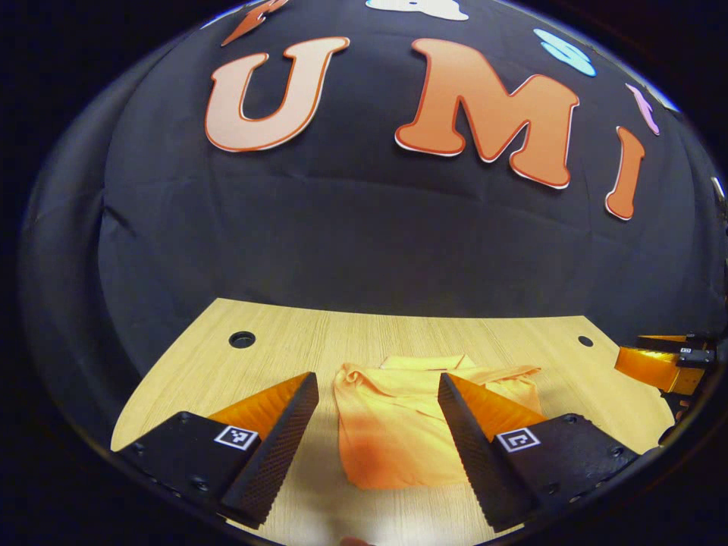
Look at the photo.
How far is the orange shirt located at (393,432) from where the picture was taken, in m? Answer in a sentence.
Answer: Measured from the camera, the orange shirt located at (393,432) is 0.249 m away.
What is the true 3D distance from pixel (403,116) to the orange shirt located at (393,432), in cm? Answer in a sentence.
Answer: The Euclidean distance from pixel (403,116) to the orange shirt located at (393,432) measures 53.7 cm.
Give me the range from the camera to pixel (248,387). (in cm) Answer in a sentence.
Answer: The range from the camera to pixel (248,387) is 31.1 cm.
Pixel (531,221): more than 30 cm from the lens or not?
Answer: Yes
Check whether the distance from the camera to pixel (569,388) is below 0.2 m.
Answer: No
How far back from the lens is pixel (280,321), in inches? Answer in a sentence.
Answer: Pixel (280,321) sits 19.2 in from the camera.
